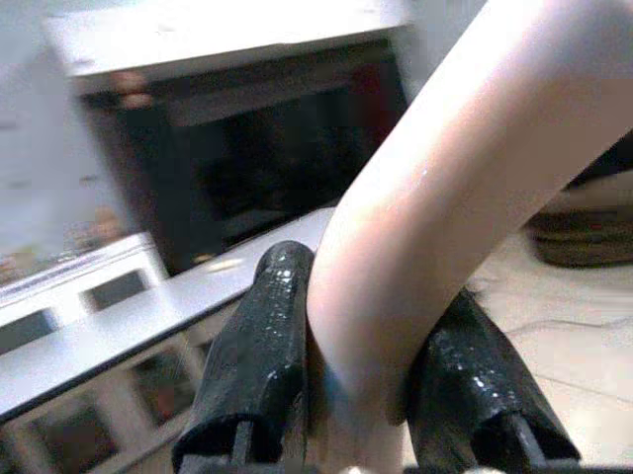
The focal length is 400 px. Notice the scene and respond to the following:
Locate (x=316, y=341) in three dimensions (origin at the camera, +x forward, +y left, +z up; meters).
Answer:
(0.064, 0.000, -0.018)

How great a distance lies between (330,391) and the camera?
6.5 cm

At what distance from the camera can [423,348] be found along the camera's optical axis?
0.06 metres

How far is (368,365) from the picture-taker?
0.211 feet

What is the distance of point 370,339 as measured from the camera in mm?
63

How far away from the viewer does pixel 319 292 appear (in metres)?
0.06

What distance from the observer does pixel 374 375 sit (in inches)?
2.55

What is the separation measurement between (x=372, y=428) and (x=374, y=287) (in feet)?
0.09

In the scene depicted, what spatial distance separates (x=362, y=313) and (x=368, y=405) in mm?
17

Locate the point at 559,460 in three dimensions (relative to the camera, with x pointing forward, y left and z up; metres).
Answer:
(0.068, -0.041, -0.039)

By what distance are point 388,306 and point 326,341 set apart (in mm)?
11

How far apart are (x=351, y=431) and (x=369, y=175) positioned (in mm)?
44

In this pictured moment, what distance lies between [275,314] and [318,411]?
0.02 meters

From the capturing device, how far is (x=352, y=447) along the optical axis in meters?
0.07

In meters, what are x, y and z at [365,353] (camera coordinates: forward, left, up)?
(0.064, -0.008, -0.019)

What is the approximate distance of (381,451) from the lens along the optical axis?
0.07 metres

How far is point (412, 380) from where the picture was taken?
68 mm
